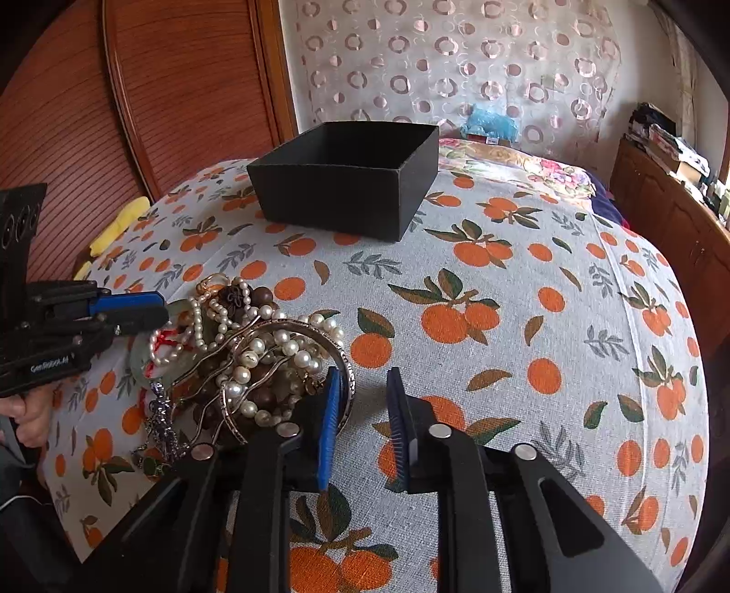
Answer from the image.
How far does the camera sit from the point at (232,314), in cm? 14.9
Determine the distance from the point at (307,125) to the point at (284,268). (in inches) 91.7
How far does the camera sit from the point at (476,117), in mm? 1466
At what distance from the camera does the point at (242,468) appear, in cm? 6.3
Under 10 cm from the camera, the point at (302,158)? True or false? false
